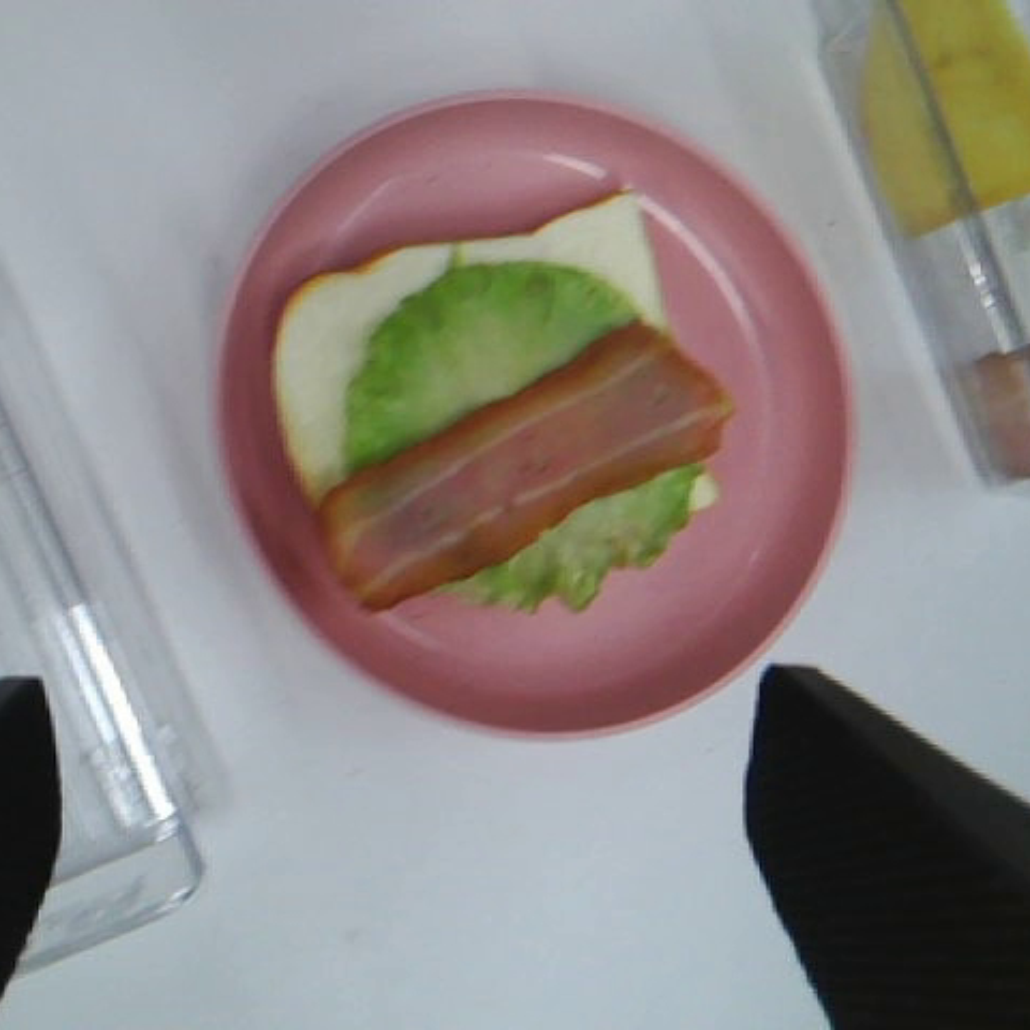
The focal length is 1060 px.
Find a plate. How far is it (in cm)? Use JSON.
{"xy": [494, 162], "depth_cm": 35.3}
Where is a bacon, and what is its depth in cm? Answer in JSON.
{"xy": [631, 408], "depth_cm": 33.4}
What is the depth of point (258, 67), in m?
0.355
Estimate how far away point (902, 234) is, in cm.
38.0
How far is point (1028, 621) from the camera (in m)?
0.391
